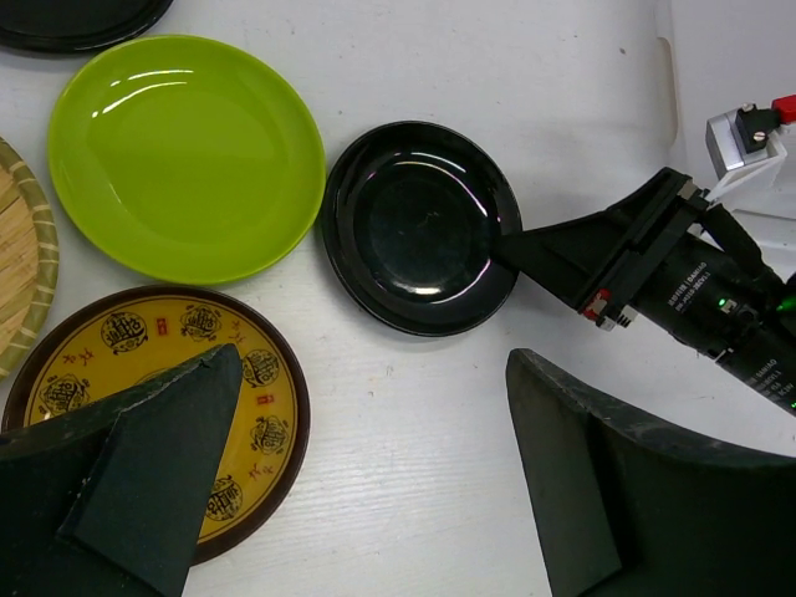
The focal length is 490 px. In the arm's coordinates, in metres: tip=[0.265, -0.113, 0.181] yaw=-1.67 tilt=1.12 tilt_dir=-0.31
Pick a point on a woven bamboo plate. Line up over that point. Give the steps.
Woven bamboo plate: at (29, 239)
Where the gripper would land: (278, 376)
Gap right in the picture ~ -0.130 m
Gap up in the picture ~ 0.066 m
Picture right, in the arm's axes = (cos(yaw), sin(yaw)) = (cos(-1.67), sin(-1.67)) = (-0.099, -0.995)
Picture up, in the arm's axes = (-sin(yaw), cos(yaw)) = (0.995, -0.099)
Move = gap right * picture right + gap up * picture up = -0.130 * (-0.099, -0.995) + 0.066 * (0.995, -0.099) = (0.079, 0.123) m
Target = tip + move = (0.265, -0.113) + (0.079, 0.123) = (0.344, 0.010) m
Distance to move = sqrt(0.079**2 + 0.123**2) = 0.146 m
Already lined up (within 0.02 m)? 0.146 >= 0.02, so no
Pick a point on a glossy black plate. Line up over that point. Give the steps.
Glossy black plate: at (418, 204)
Where the gripper would land: (278, 376)
Gap right in the picture ~ 0.093 m
Gap up in the picture ~ 0.122 m
Picture right, in the arm's axes = (cos(yaw), sin(yaw)) = (cos(-1.67), sin(-1.67)) = (-0.099, -0.995)
Picture up, in the arm's axes = (-sin(yaw), cos(yaw)) = (0.995, -0.099)
Move = gap right * picture right + gap up * picture up = 0.093 * (-0.099, -0.995) + 0.122 * (0.995, -0.099) = (0.112, -0.105) m
Target = tip + move = (0.265, -0.113) + (0.112, -0.105) = (0.377, -0.218) m
Distance to move = sqrt(0.112**2 + (-0.105)**2) = 0.154 m
Already lined up (within 0.02 m)? 0.154 >= 0.02, so no
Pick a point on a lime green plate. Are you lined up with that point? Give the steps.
Lime green plate: at (189, 164)
Where the gripper would land: (278, 376)
Gap right in the picture ~ -0.058 m
Gap up in the picture ~ 0.125 m
Picture right, in the arm's axes = (cos(yaw), sin(yaw)) = (cos(-1.67), sin(-1.67)) = (-0.099, -0.995)
Picture up, in the arm's axes = (-sin(yaw), cos(yaw)) = (0.995, -0.099)
Move = gap right * picture right + gap up * picture up = -0.058 * (-0.099, -0.995) + 0.125 * (0.995, -0.099) = (0.130, 0.045) m
Target = tip + move = (0.265, -0.113) + (0.130, 0.045) = (0.395, -0.068) m
Distance to move = sqrt(0.130**2 + 0.045**2) = 0.138 m
Lined up (within 0.02 m)? 0.138 >= 0.02, so no
